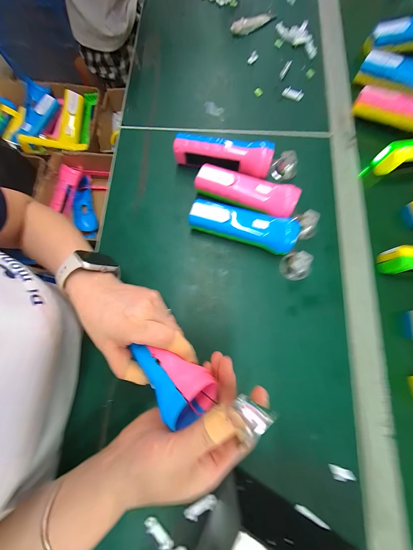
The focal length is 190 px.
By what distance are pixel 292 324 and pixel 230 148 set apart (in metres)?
0.281

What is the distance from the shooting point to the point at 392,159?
31.2 cm

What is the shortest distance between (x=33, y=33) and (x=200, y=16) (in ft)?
2.986

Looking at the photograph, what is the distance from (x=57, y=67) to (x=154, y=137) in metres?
1.077

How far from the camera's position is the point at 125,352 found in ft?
0.650

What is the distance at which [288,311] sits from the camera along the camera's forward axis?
28.8 centimetres

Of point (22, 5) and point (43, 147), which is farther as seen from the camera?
point (22, 5)

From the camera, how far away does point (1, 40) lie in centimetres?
84.4

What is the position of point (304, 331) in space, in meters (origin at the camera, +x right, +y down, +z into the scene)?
(0.143, 0.083, 0.281)

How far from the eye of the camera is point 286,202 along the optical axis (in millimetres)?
274

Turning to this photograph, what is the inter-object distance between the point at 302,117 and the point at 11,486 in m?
0.646

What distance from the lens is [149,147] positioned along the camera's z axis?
1.190 feet

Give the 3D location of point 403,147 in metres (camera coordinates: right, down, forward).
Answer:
(0.306, -0.199, 0.299)

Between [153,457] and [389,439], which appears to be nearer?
[153,457]

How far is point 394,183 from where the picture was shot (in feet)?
1.176

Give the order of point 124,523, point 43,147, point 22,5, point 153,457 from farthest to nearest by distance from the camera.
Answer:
point 22,5 → point 43,147 → point 124,523 → point 153,457

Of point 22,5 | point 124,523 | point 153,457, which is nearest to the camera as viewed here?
point 153,457

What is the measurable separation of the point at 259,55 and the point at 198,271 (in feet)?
1.492

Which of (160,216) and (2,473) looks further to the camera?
(160,216)

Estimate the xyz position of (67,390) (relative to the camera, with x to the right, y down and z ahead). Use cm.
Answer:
(-18.7, 15.6, 25.9)

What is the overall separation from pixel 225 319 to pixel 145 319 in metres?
0.139

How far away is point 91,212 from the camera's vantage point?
511 millimetres

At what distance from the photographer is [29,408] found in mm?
166
